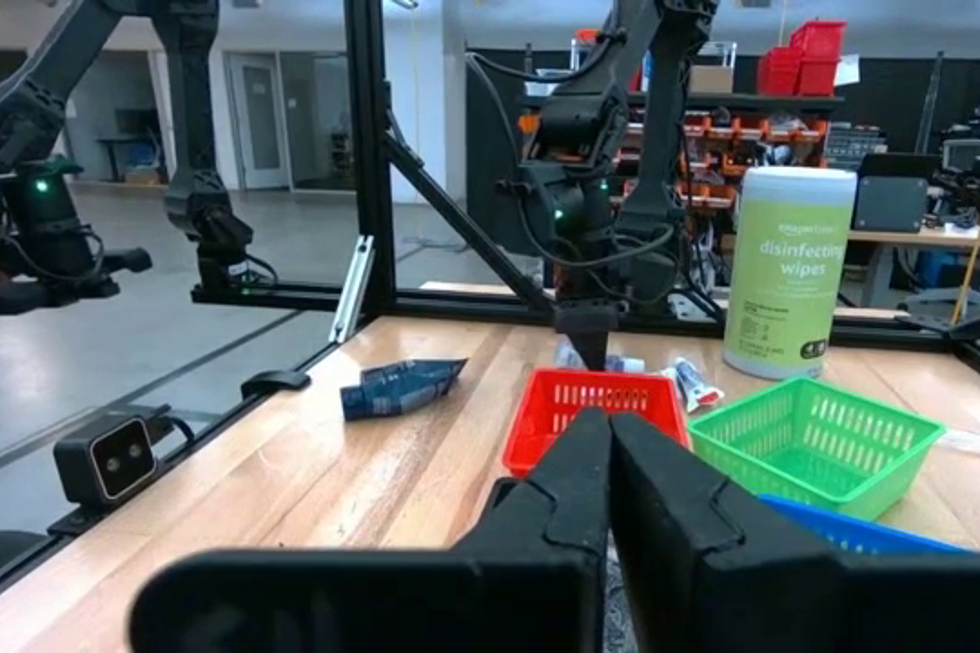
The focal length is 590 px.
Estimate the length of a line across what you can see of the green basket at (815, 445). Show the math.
Actual size ≈ 13.6 cm
Edges: (714, 412), (911, 480)
Apparent size = sqrt((911 - 714)^2 + (480 - 412)^2) = 208 px
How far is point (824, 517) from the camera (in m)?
0.307
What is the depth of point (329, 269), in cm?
294.4
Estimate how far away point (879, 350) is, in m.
0.730
